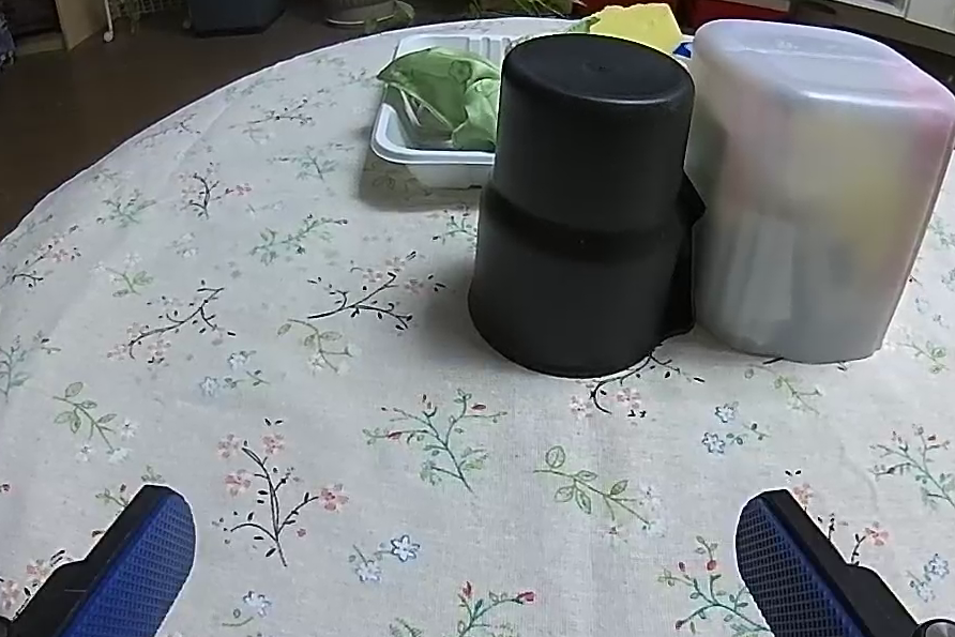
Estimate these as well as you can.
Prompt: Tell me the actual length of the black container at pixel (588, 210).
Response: 12.9 cm.

